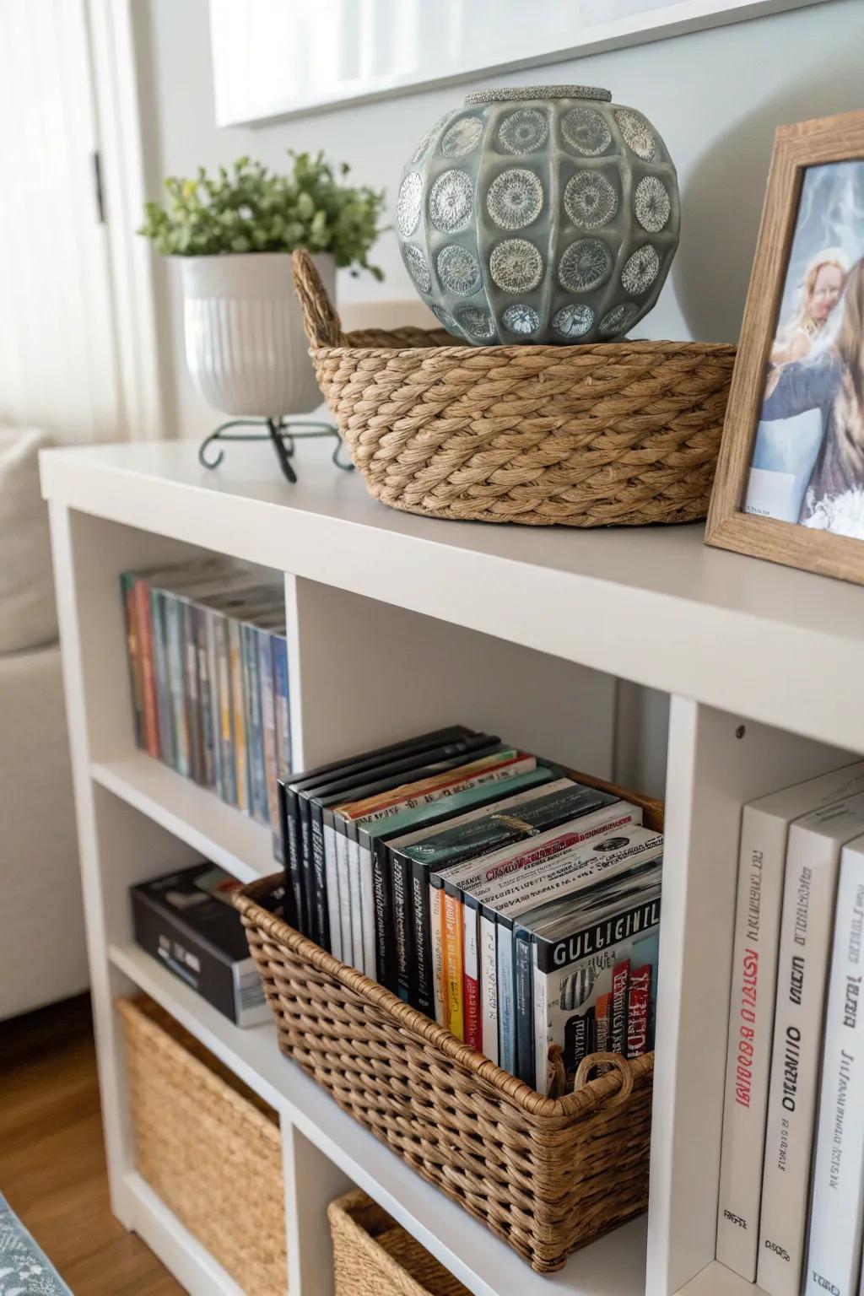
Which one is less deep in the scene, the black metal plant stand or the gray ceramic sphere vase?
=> The gray ceramic sphere vase is nearer the lens.
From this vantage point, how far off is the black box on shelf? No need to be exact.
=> The camera is 1.9 metres from the black box on shelf.
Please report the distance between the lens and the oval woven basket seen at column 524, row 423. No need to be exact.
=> The depth is 1.4 metres.
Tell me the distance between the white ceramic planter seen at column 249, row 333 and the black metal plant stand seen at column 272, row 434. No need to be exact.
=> Close to 0.1 metres.
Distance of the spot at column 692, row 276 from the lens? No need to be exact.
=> It's 1.6 metres away.
